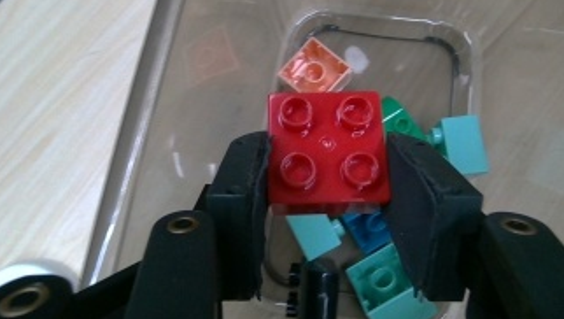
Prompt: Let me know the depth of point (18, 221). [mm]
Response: The camera is 263 mm from point (18, 221).

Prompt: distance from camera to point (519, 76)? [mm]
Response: Maybe 237 mm.

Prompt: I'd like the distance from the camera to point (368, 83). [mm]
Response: Depth: 246 mm.

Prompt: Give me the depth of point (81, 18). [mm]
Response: Roughly 288 mm from the viewpoint.

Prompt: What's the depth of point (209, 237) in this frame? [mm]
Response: Approximately 69 mm.

